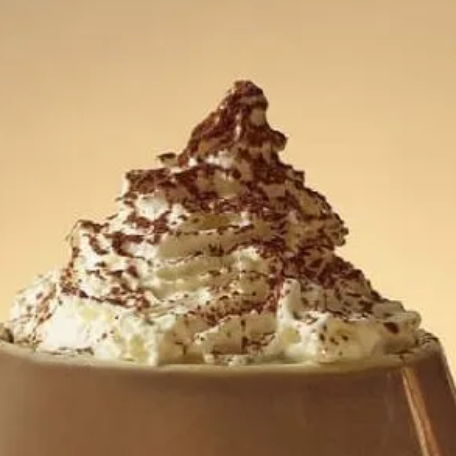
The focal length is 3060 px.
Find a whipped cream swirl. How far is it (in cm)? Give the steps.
Location: (215, 263)
Opposite edges: (19, 294), (414, 313)
Span in the image = sqrt((414 - 19)^2 + (313 - 294)^2) = 395 px
True span: about 7.2 cm
Distance from the camera = focal length * true span / span in the image = 3060 * 7.2 / 395 = 55.8 cm
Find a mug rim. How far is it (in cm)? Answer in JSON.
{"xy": [210, 369], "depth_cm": 53.8}
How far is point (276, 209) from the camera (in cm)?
56.2
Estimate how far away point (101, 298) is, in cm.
54.9
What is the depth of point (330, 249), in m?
0.570
